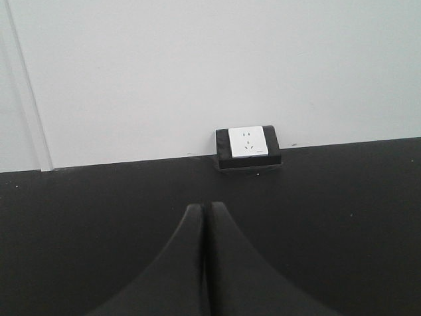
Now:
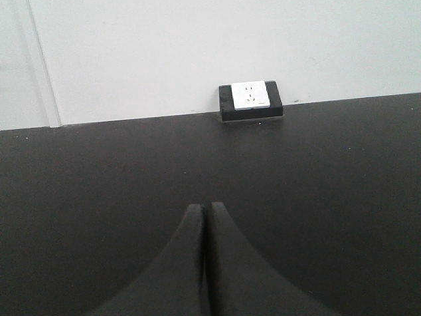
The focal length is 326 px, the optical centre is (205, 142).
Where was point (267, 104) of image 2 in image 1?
[266, 153]
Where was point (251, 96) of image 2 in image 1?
[249, 143]
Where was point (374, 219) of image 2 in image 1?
out of view
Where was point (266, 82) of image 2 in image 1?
[264, 127]
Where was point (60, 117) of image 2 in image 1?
[51, 160]
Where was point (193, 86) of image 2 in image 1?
[190, 129]
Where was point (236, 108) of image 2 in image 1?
[233, 156]
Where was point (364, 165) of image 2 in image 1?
[368, 241]
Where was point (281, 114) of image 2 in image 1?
[279, 162]
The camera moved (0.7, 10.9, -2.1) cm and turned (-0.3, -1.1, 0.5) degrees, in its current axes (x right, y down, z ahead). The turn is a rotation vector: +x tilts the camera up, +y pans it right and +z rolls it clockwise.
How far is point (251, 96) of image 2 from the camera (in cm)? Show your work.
In image 1: (249, 143)
Lens distortion: small
With the camera's turn undone = (249, 143) rotated by (0.3, 1.1, -0.5) degrees = (255, 141)
Shift in y = 141 − 96 = 45 px
Pixels from centre = 141 − 142 = -1 px
Depth = (focal length × move down − pixels from centre × move ahead) ÷ shift = (326 × 10.9 − (-1) × (-2.1)) ÷ 45 = (3553.4 − 2.1) ÷ 45 = 3551.3 ÷ 45 = 78.9 cm
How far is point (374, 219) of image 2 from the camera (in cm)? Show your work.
In image 1: out of view, so can't triangulate
Depth ≈ 38.6 cm
